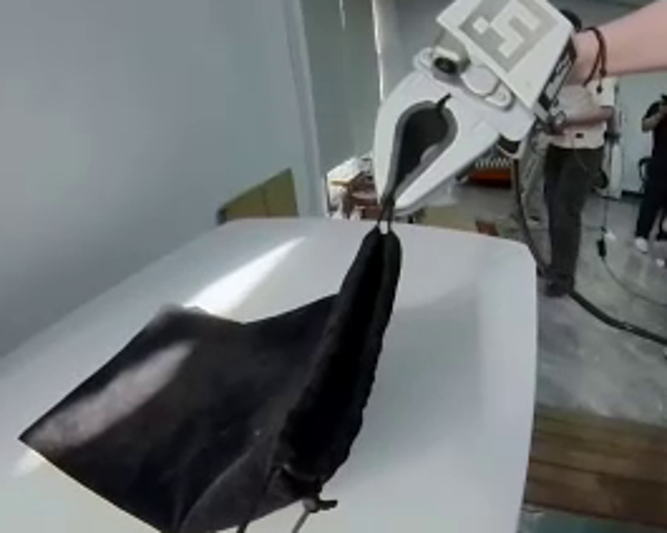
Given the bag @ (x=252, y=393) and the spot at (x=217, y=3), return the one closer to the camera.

bag @ (x=252, y=393)

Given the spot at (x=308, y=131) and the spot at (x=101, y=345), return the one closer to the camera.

spot at (x=101, y=345)

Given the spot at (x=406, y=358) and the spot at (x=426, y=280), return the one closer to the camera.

spot at (x=406, y=358)

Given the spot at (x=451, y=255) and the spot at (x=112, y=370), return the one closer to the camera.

spot at (x=112, y=370)

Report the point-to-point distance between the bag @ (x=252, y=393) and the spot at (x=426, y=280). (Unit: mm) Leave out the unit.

298

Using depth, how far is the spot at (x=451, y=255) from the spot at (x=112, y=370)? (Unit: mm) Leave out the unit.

504

